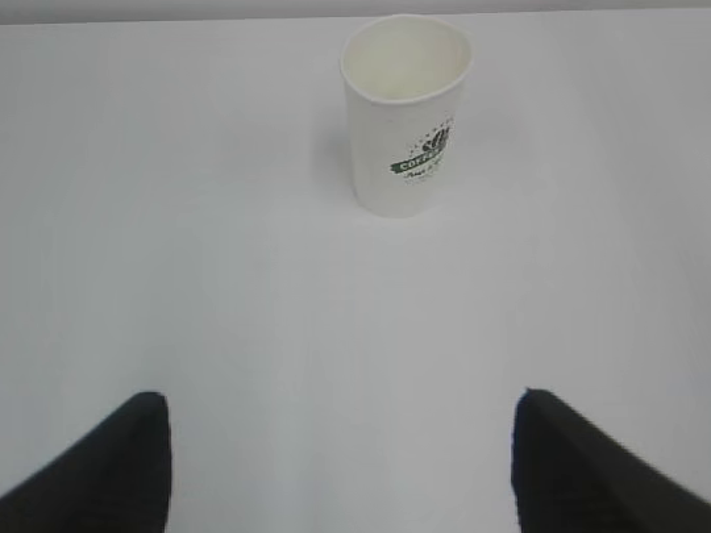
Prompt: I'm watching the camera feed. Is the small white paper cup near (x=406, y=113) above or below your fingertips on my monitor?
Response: Above.

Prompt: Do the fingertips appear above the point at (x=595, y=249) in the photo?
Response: No.

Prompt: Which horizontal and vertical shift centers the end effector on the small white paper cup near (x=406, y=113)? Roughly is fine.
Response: 0.04 m right; 0.02 m up.

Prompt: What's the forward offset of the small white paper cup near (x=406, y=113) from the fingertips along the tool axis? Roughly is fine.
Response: About 0.29 m.

